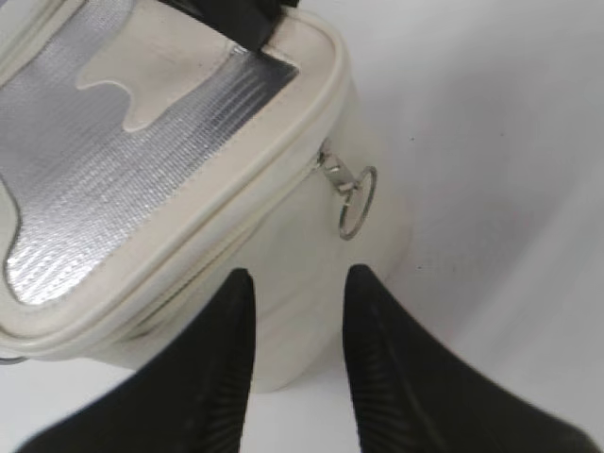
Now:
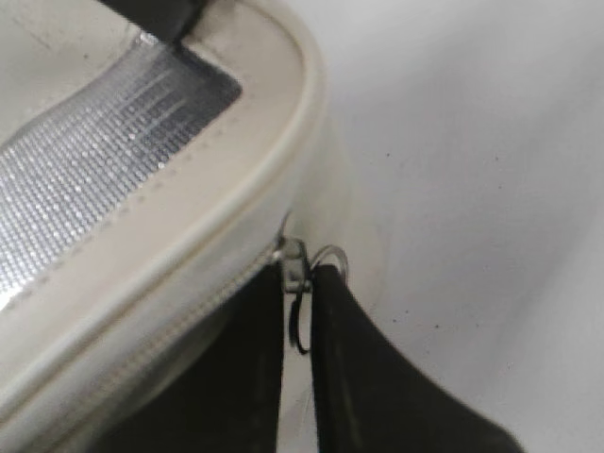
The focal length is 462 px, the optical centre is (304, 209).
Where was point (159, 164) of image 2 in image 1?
[252, 116]
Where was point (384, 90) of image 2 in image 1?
[403, 94]
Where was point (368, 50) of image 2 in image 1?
[389, 65]
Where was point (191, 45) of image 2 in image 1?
[267, 51]
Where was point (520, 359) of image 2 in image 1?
[523, 294]
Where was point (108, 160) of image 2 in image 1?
[220, 120]
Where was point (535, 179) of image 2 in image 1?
[530, 154]
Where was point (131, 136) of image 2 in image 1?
[233, 105]
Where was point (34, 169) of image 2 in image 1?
[178, 129]
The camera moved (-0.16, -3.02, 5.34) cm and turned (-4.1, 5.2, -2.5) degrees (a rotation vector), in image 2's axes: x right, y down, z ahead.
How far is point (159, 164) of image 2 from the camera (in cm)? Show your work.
In image 1: (252, 116)
Lens distortion: small
Without the rotation = (252, 116) rotated by (4.1, -5.2, 2.5) degrees = (213, 76)
Disparity in y = 76 − 164 = -88 px
Pixels from centre = 76 − 209 = -133 px
Depth = (focal length × move down − pixels from centre × move ahead) ÷ disparity = (462 × (-3.02) − (-133) × 5.34) ÷ (-88) = (-1395.24 − (-710.22)) ÷ (-88) = -685.02 ÷ (-88) = 7.8 cm
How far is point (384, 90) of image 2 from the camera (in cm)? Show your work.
In image 1: (403, 94)
Lens distortion: small
Without the rotation = (403, 94) rotated by (4.1, -5.2, 2.5) degrees = (367, 64)
Disparity in y = 64 − 90 = -26 px
Pixels from centre = 64 − 209 = -145 px
Depth = (focal length × move down − pixels from centre × move ahead) ÷ disparity = (462 × (-3.02) − (-145) × 5.34) ÷ (-26) = (-1395.24 − (-774.3)) ÷ (-26) = -620.94 ÷ (-26) = 23.9 cm
